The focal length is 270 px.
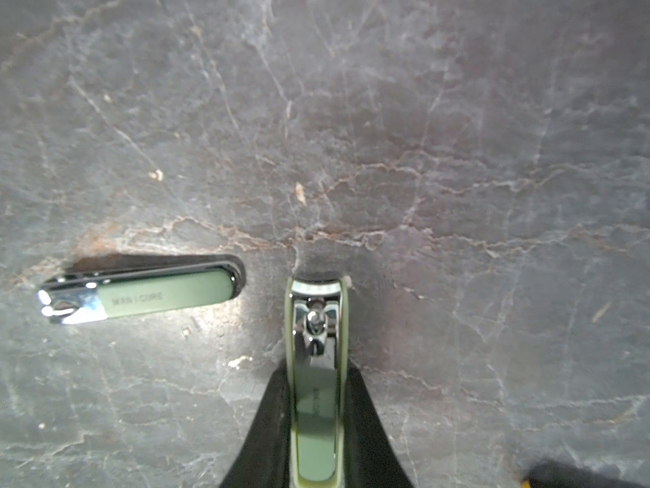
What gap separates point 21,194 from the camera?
78 millimetres

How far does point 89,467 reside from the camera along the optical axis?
109mm

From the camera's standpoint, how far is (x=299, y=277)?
0.088 m

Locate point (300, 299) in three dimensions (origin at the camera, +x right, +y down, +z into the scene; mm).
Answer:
(-8, 15, 83)

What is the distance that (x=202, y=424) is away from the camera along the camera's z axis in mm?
104

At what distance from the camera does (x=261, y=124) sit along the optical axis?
0.247ft

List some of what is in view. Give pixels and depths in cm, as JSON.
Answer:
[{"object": "clipper", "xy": [317, 321], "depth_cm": 8.4}, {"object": "table", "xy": [483, 147], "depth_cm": 8.0}]

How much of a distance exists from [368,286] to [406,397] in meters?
0.046

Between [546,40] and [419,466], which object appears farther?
[419,466]

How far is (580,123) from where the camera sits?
79 millimetres

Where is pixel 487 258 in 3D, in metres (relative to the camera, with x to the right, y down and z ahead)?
(0.052, 0.004, 0.089)

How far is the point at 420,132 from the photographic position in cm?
7.8

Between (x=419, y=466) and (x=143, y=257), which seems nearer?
(x=143, y=257)

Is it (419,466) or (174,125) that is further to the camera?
(419,466)

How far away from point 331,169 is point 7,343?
12.3 centimetres

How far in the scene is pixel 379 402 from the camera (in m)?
0.104

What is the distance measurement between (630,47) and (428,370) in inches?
4.12

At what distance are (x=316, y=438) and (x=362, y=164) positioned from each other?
0.084 m
